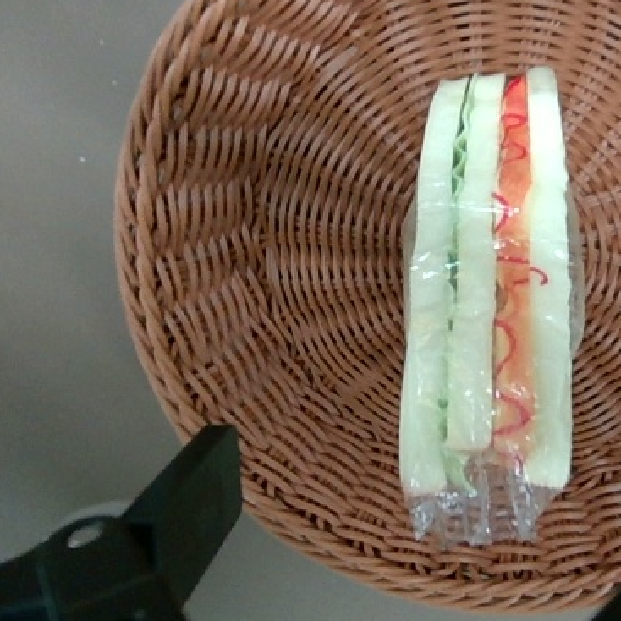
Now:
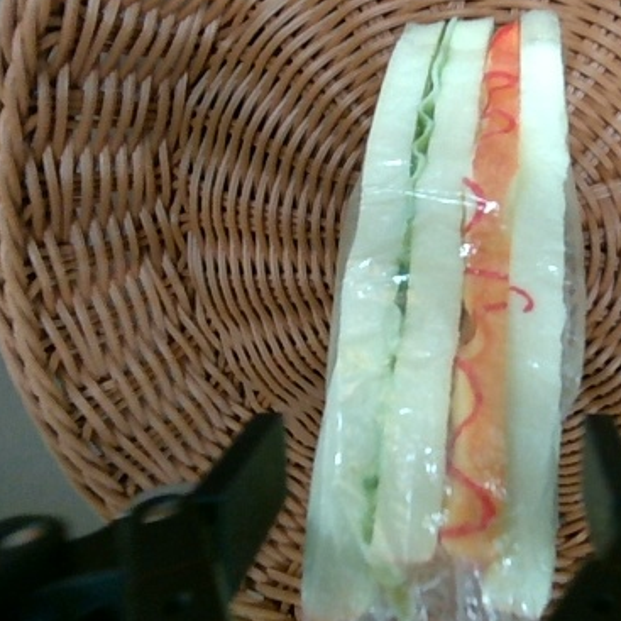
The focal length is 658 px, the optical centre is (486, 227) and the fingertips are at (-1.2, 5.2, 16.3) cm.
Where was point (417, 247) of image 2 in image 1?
[462, 243]
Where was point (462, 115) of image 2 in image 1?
[487, 147]
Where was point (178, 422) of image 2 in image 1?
[264, 399]
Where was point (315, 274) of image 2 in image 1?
[370, 277]
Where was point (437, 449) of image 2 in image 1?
[487, 375]
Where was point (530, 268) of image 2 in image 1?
[544, 254]
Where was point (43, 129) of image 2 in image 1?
[168, 170]
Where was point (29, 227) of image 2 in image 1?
[157, 245]
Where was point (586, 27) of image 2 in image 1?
[575, 77]
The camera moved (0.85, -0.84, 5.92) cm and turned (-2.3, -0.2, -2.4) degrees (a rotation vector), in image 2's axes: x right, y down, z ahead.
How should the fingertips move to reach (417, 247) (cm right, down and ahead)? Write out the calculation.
In image 1: (462, 243)
Lens distortion: small
With the camera's turn undone = (462, 243) rotated by (2.3, 0.2, 2.4) degrees = (464, 216)
Parallax in x = 464 − 417 = 47 px
Pixels from centre = 464 − 486 = -22 px
Depth = (focal length × move right − pixels from centre × move ahead) / parallax = (658 × 0.85 − (-22) × 5.92) / 47 = (559.3 − (-130.24)) / 47 = 689.54 / 47 = 14.7 cm
Right of the camera = (x − centre x) × depth / focal length = (417 − 486) × 14.7 / 658 = -1.5 cm
Down from the camera = (y − centre y) × depth / focal length = (247 − 227) × 14.7 / 658 = 0.4 cm
From the fingertips = (right, down, depth) − fingertips = (-1.5, 0.4, 14.7) − (-1.2, 5.2, 16.3) = (-0.3, -4.8, -1.6) cm
If I closed now, would that point be between the fingertips? no
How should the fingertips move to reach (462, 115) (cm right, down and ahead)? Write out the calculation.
In image 1: (487, 147)
Lens distortion: small
With the camera's turn undone = (487, 147) rotated by (2.3, 0.2, 2.4) degrees = (493, 120)
Parallax in x = 493 − 462 = 31 px
Pixels from centre = 493 − 486 = 7 px
Depth = (focal length × move right − pixels from centre × move ahead) / parallax = (658 × 0.85 − 7 × 5.92) / 31 = (559.3 − 41.44) / 31 = 517.86 / 31 = 16.7 cm
Right of the camera = (x − centre x) × depth / focal length = (462 − 486) × 16.7 / 658 = -0.6 cm
Down from the camera = (y − centre y) × depth / focal length = (115 − 227) × 16.7 / 658 = -2.8 cm
From the fingertips = (right, down, depth) − fingertips = (-0.6, -2.8, 16.7) − (-1.2, 5.2, 16.3) = (0.6, -8.0, 0.4) cm
If I closed now, would that point be between the fingertips? no
